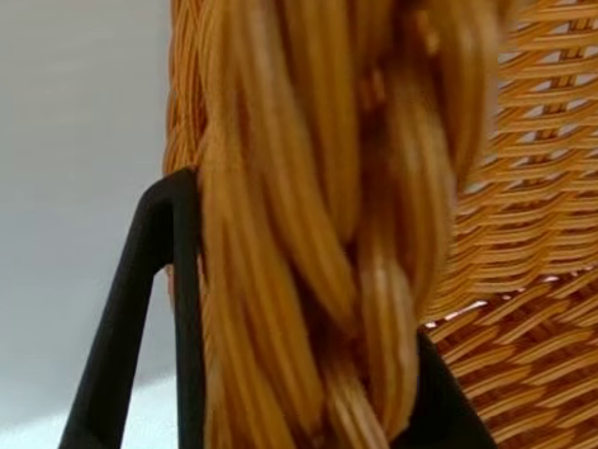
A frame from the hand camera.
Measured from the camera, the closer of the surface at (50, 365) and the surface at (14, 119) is the surface at (14, 119).
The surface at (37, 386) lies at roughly 9.7 inches from the camera.
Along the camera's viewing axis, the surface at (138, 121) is 8.3 inches out.
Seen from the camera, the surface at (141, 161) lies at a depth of 8.6 inches.
